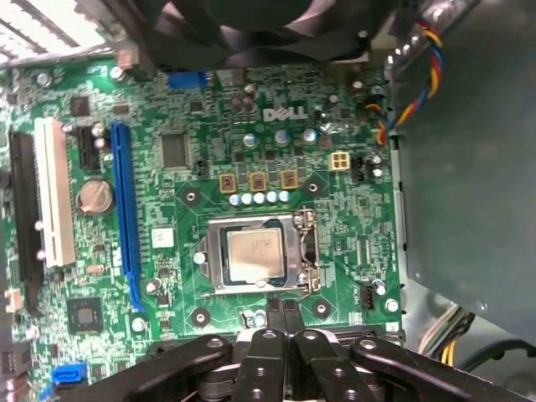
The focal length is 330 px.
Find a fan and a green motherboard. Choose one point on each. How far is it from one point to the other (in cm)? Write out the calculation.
Fan: at (252, 25), depth ≈ 11.8 cm
Green motherboard: at (168, 235), depth ≈ 20.6 cm
Gap across the image ≈ 10.0 cm
Depth gap = 20.6 - 11.8 = 8.8 cm
Total distance = sqrt(gap across the image^2 + depth gap^2) = sqrt(10.0^2 + 8.8^2) = 13.3 cm
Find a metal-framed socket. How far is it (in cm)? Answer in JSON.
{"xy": [295, 252], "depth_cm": 20.3}
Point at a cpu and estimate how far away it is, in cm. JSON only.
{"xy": [253, 257], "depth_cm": 20.1}
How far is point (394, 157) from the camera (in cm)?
21.4
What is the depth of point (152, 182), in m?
0.206
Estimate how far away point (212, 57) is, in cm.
14.9
